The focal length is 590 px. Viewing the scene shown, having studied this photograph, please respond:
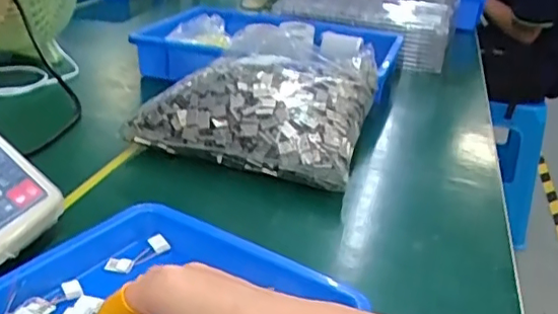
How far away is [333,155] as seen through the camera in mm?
548

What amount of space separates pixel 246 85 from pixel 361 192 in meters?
0.16

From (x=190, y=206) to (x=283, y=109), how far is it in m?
0.14

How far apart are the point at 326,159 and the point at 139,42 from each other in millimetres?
363

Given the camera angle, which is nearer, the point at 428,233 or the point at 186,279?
the point at 186,279

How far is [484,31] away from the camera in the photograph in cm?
152.3

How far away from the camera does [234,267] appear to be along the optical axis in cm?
43.9

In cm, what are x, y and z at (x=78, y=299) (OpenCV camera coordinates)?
(-13.7, 9.8, 40.1)

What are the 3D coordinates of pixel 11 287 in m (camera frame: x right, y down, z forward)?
(-0.173, 0.085, 0.380)

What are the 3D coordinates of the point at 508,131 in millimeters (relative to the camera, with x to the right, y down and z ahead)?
(699, -79, 1782)

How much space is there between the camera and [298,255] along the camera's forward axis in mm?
562

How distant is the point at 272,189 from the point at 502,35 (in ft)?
3.89

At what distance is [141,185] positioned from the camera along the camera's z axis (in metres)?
0.61

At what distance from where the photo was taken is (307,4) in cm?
93.4

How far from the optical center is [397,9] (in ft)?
2.97

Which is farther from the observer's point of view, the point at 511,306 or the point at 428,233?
the point at 428,233

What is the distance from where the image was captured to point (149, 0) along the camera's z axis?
1318mm

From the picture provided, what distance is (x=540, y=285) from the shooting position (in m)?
1.66

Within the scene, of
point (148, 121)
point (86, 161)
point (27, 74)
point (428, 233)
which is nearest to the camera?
point (428, 233)

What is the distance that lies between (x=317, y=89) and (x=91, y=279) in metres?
0.29

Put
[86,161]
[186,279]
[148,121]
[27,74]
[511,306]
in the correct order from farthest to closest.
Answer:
1. [86,161]
2. [27,74]
3. [148,121]
4. [511,306]
5. [186,279]

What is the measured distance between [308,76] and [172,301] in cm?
36.0

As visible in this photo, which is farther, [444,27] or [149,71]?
[444,27]
